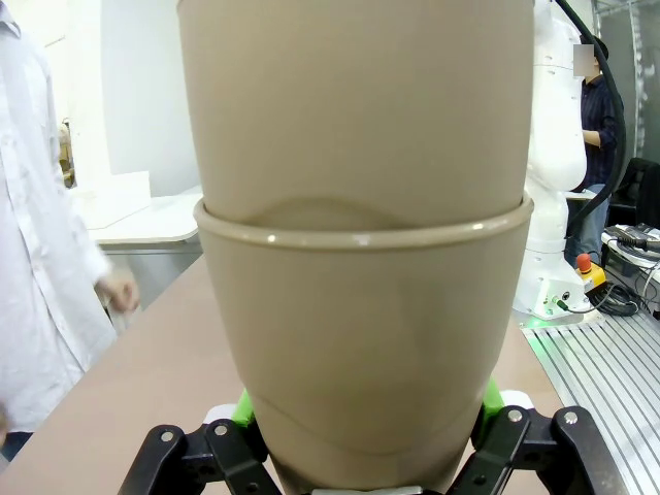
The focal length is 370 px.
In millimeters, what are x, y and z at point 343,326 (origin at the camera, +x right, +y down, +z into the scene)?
(2, 13, 64)

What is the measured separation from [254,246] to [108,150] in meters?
2.076

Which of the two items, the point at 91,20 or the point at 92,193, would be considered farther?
the point at 91,20

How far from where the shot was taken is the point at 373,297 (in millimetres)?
61

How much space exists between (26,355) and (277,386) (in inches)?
24.21

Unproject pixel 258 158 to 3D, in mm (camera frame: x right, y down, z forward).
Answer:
(-11, -15, 57)

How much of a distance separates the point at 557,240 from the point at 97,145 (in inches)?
80.97

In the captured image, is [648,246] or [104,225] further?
[104,225]

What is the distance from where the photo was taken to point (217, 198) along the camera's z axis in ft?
0.216

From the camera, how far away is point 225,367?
45.1cm

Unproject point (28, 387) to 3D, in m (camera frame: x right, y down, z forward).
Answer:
(-0.486, 0.216, 0.433)

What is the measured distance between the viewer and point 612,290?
2.560 ft

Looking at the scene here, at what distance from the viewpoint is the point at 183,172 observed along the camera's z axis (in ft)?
8.291

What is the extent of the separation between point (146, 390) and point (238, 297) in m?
0.422

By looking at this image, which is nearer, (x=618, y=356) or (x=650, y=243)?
(x=618, y=356)

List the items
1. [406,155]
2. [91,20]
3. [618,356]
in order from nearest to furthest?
[406,155], [618,356], [91,20]

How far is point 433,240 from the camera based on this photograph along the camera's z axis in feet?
0.187

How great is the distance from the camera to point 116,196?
1.224 m

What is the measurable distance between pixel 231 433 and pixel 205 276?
66.2cm

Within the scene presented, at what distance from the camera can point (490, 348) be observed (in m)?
0.077

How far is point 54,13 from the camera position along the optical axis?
2.628 m

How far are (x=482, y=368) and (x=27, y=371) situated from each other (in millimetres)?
662

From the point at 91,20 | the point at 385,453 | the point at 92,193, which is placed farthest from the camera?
the point at 91,20
